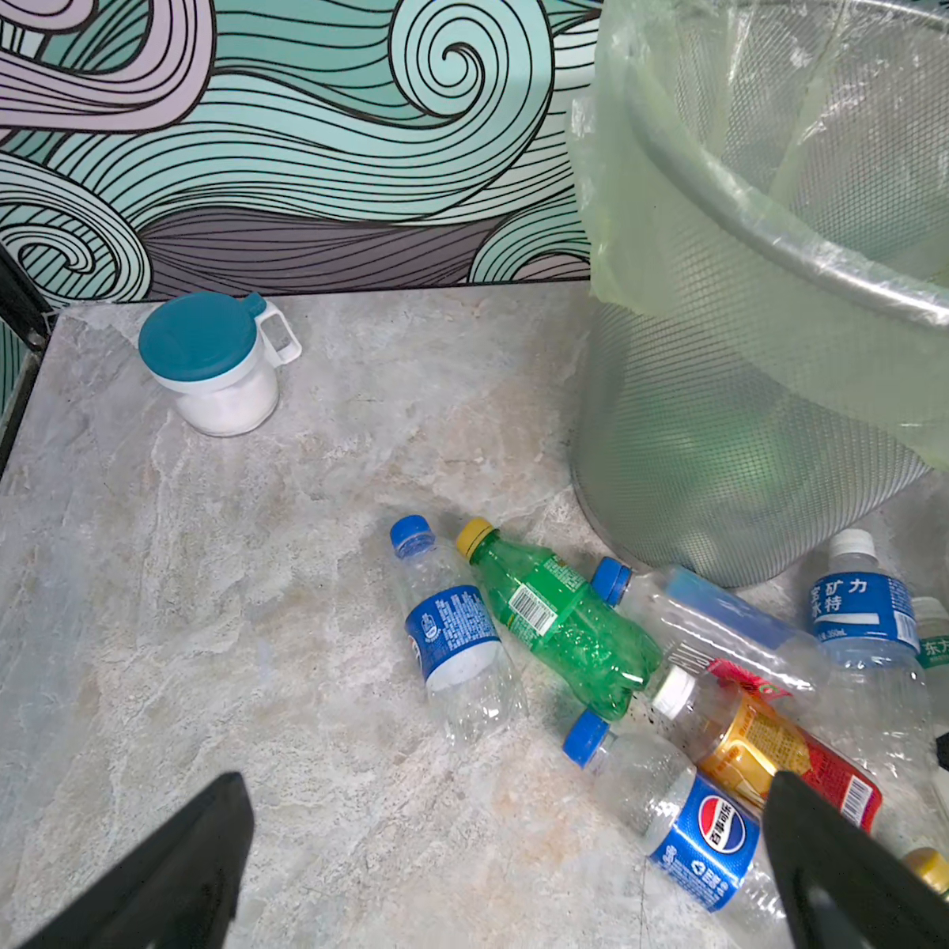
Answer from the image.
> Does the blue cap at (199, 330) need to move down or up in the image so that it reaches the green bottle at (579, 637)? Return JSON.
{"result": "down"}
> which way from the green bottle at (579, 637) is the gripper in the image, left or right? Return JSON.
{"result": "left"}
> Does the claw lie to the right of the blue cap at (199, 330) here? Return JSON.
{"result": true}
> Moving forward 50 cm, would the gripper's fingertips go farther than the green bottle at (579, 637)? Return JSON.
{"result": true}
